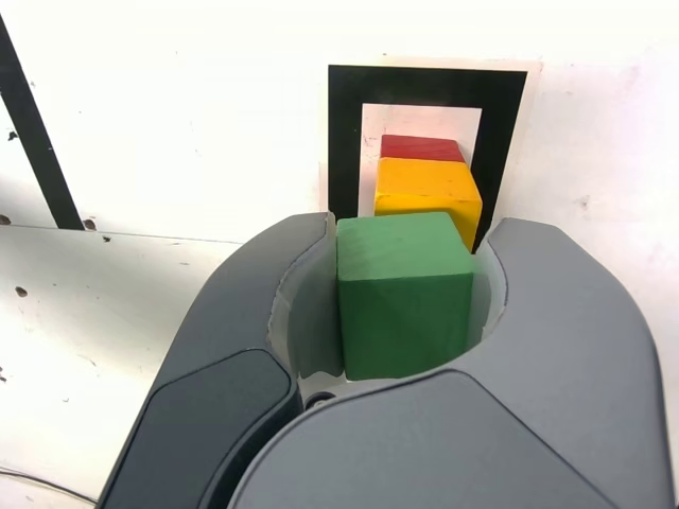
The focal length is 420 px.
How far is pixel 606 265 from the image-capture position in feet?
0.825

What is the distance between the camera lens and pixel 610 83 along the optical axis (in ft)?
0.650

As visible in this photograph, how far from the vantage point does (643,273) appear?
25.1 cm

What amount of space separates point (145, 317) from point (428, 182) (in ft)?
0.835

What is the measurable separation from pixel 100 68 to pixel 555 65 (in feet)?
0.768

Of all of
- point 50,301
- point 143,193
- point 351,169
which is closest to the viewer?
point 351,169

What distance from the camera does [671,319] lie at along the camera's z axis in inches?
10.49

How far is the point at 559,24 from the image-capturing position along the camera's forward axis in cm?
18.7

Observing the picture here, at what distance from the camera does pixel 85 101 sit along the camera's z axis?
0.764ft

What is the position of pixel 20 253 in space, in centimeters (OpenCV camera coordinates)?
(-23.2, -0.1, 30.1)

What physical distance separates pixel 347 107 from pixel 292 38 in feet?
0.140

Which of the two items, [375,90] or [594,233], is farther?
[594,233]

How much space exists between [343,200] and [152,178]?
119 mm

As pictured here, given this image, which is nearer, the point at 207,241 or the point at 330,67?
the point at 330,67

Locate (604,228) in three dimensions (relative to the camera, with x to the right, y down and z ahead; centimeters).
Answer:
(15.6, -1.5, 23.8)

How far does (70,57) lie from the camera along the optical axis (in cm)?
22.0

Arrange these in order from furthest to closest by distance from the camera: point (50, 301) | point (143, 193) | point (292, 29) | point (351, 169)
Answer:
point (50, 301) → point (143, 193) → point (351, 169) → point (292, 29)

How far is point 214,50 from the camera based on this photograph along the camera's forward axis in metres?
0.210

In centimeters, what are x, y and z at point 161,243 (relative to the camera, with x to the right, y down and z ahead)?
(-11.9, -0.8, 28.1)

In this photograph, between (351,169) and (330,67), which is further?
(351,169)

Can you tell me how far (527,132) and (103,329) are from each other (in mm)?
338

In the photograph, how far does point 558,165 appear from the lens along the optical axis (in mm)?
222

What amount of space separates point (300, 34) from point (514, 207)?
149 millimetres
